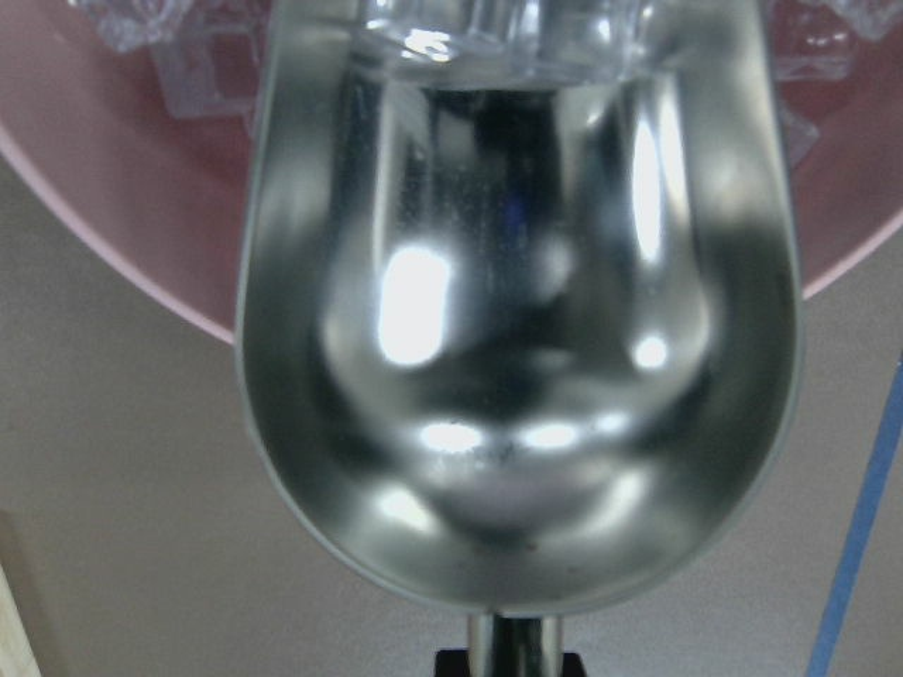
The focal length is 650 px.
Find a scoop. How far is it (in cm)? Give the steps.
Pixel: (500, 409)
Edge pixels: (239, 339), (799, 337)
Span in pixels = √((799 - 239)² + (339 - 337)²) = 560 px
True span ≈ 10.5 cm
Depth = focal length · true span / span in pixels = 650 · 10.5 / 560 = 12.2 cm
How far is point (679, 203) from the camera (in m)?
0.127
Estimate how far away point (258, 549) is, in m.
0.273
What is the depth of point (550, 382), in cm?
12.4
